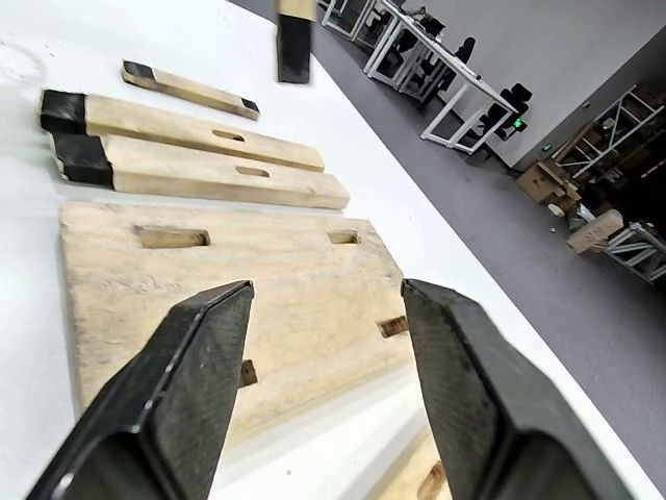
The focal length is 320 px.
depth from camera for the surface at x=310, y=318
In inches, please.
7.8
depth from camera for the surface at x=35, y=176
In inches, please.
7.5
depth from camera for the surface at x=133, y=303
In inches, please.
5.9
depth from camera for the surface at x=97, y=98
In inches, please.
8.9
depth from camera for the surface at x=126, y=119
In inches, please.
8.9
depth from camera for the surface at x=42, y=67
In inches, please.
9.7
